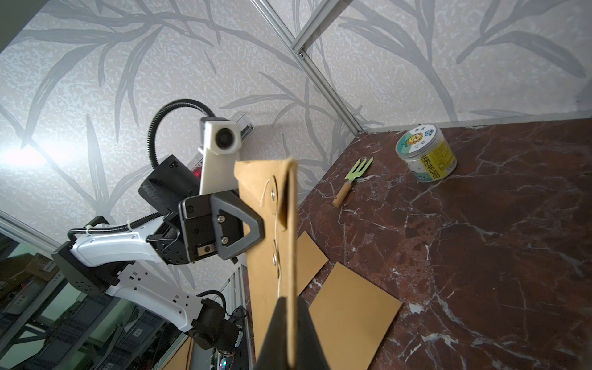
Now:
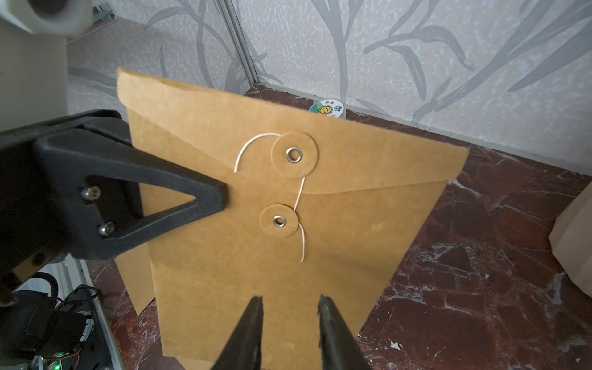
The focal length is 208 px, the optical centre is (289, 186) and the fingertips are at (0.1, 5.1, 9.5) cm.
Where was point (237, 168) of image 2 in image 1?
[262, 204]
